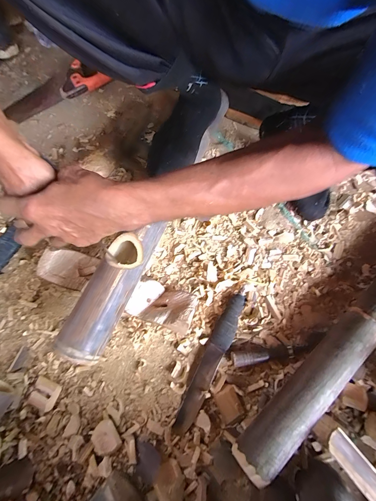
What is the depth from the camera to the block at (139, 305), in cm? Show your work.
Edges: (39, 258), (192, 317)
Real size across the view ≈ 31.7 cm
Size in the image = √((192 − 39)² + (317 − 258)²) = 164 px
Focal length ≈ 240 px
Distance from the camera = focal length × real size / size in the image = 240 × 31.7 / 164 = 46.4 cm
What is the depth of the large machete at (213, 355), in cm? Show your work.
Edges: (242, 294), (175, 434)
Real size across the view ≈ 28.1 cm
Size in the image = √((242 − 175)² + (434 − 294)²) = 155 px
Distance from the camera = focal length × real size / size in the image = 240 × 28.1 / 155 = 43.5 cm
